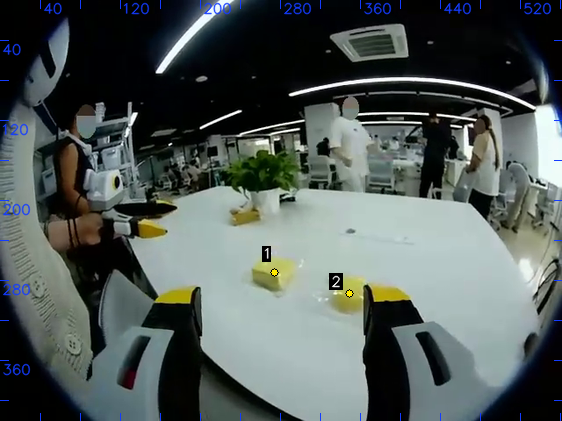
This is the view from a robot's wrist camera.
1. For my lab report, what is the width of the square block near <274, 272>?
About 98 mm.
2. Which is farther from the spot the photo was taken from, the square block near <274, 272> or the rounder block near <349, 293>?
That would be the square block.
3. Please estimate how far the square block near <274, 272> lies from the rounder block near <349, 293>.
180 mm or so.
